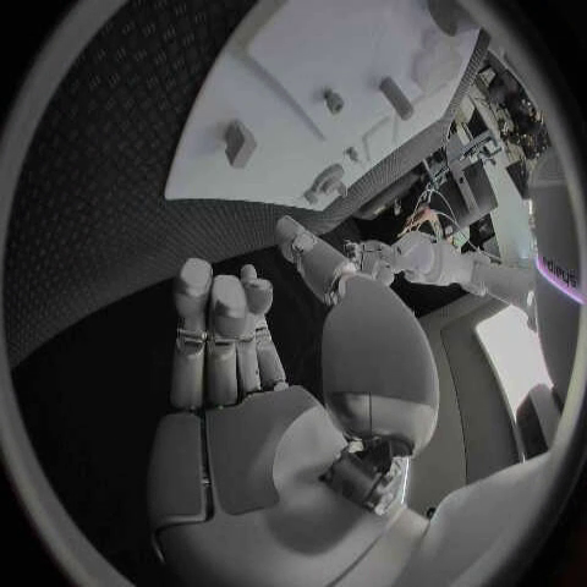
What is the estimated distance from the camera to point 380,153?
26.1cm

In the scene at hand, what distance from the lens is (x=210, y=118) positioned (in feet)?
0.264

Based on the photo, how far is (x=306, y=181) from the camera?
0.242 meters

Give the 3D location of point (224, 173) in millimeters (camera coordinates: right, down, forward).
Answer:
(-61, -92, 135)

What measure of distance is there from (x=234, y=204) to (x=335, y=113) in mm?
144

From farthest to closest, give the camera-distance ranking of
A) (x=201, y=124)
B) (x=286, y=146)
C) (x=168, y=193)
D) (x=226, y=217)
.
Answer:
(x=226, y=217) > (x=286, y=146) > (x=168, y=193) > (x=201, y=124)

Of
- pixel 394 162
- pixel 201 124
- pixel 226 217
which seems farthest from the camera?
pixel 394 162

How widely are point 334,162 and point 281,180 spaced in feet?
0.314

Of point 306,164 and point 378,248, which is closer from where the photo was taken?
point 306,164

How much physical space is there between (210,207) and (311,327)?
32.99 inches

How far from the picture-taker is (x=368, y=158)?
0.262 metres

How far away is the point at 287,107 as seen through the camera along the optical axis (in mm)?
103

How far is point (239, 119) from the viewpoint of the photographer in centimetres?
9.3

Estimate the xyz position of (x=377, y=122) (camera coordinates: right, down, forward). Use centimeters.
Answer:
(12.7, -19.5, 16.8)

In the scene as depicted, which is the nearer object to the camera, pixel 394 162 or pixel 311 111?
pixel 311 111

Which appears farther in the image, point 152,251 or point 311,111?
point 152,251

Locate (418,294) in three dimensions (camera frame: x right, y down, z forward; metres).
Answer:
(2.401, 0.017, 2.492)

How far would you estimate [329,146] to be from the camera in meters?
0.182

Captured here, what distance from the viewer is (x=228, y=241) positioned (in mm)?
274

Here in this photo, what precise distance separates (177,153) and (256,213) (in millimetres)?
167

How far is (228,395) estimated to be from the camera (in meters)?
0.079

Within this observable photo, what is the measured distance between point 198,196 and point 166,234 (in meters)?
0.056

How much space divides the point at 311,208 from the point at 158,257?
318 mm
